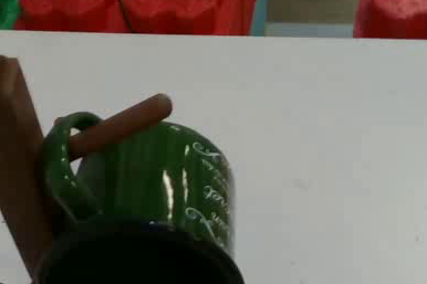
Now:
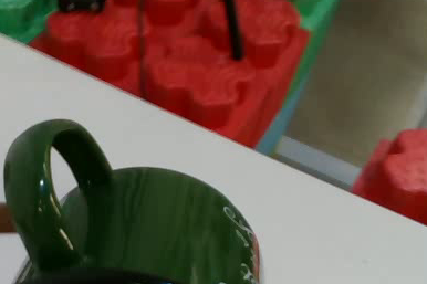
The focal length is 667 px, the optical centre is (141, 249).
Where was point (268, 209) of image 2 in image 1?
[287, 82]
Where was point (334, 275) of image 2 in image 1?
[369, 114]
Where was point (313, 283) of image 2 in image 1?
[353, 128]
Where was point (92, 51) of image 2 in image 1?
[71, 12]
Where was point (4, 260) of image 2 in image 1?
hidden
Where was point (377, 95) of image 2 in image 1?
out of view
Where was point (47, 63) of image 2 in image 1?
[40, 37]
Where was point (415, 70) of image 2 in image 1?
out of view
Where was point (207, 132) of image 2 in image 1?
[205, 38]
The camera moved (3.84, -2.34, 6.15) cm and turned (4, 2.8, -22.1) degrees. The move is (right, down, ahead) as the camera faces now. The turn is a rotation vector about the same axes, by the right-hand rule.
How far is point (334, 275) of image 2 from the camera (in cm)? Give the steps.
In image 1: (369, 114)
Lens distortion: small
Without the rotation = (369, 114) rotated by (-4, -2.8, 22.1) degrees = (357, 249)
Parallax in y = 249 - 275 = -26 px
Pixels from centre = 249 - 249 = 0 px
Depth = (focal length · move down - pixels from centre · move ahead) / parallax = (667 · (-2.34) - 0 · 6.15) / (-26) = (-1560.78 - 0) / (-26) = -1560.78 / (-26) = 60.0 cm
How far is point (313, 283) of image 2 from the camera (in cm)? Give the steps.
In image 1: (353, 128)
Lens distortion: small
Without the rotation = (353, 128) rotated by (-4, -2.8, 22.1) degrees = (338, 256)
Parallax in y = 256 - 283 = -27 px
Pixels from centre = 256 - 249 = 7 px
Depth = (focal length · move down - pixels from centre · move ahead) / parallax = (667 · (-2.34) - 7 · 6.15) / (-27) = (-1560.78 - 43.05) / (-27) = -1603.83 / (-27) = 59.4 cm
